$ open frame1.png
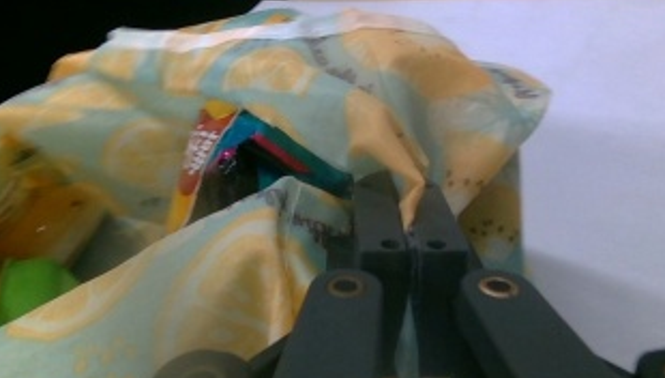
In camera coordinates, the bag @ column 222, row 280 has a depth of 9.8 centimeters.
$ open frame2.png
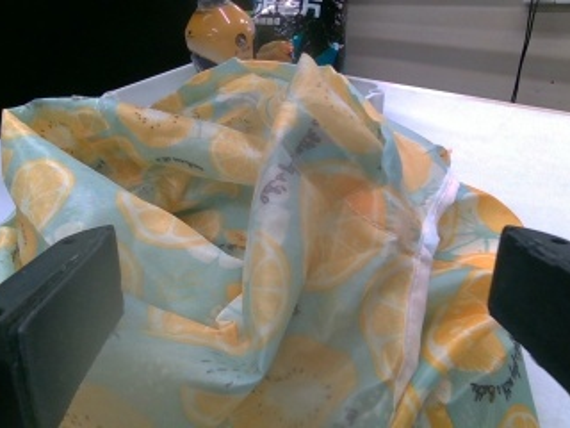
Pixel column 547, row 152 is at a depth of 35.5 centimeters.
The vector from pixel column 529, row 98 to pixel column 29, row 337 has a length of 160.4 centimeters.
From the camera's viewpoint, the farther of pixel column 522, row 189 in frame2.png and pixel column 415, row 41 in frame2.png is pixel column 415, row 41 in frame2.png.
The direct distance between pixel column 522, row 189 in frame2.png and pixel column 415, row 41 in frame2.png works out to 135.1 centimeters.
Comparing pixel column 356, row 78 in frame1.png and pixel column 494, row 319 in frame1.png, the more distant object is pixel column 356, row 78 in frame1.png.
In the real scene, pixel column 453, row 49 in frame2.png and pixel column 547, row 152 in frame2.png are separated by 123.1 centimeters, point to point.
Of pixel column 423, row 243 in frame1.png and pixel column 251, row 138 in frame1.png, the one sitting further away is pixel column 251, row 138 in frame1.png.
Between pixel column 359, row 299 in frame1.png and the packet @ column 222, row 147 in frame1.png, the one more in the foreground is pixel column 359, row 299 in frame1.png.
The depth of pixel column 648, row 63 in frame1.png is 28.4 centimeters.
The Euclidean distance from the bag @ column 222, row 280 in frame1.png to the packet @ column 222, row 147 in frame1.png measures 7.5 centimeters.
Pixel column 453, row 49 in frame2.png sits 140.3 centimeters from the camera.
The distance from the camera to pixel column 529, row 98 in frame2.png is 134.1 centimeters.
